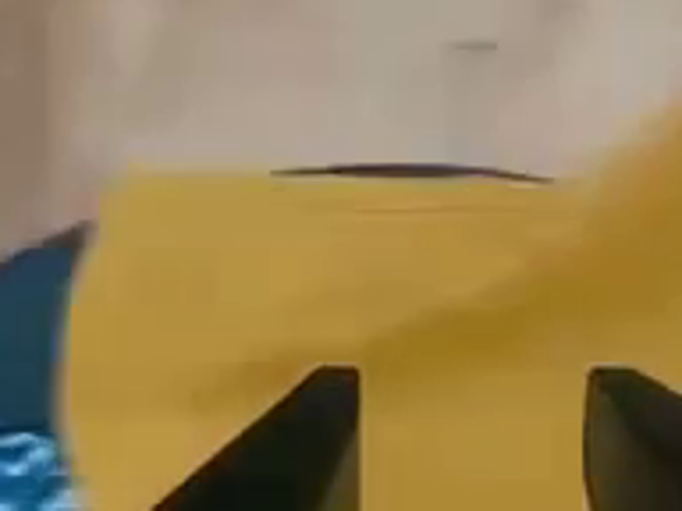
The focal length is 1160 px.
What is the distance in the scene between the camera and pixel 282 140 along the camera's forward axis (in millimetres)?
391

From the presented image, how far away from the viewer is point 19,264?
1.187 ft

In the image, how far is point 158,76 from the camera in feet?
1.37

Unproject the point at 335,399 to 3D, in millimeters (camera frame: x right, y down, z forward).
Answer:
(0, 12, 95)

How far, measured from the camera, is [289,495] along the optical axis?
0.251 feet

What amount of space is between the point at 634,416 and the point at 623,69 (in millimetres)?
321

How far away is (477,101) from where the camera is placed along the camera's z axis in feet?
1.28

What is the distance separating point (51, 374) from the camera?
1.095ft

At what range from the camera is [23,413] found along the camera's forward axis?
0.33 metres

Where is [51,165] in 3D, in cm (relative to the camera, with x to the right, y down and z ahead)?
(-10.0, -3.2, 39.6)

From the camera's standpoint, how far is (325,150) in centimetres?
38.5

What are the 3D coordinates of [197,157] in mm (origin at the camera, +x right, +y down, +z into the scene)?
(-49, -33, 389)

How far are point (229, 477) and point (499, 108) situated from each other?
32.3 cm

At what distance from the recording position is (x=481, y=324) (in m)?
0.28

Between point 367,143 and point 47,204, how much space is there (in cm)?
10.9
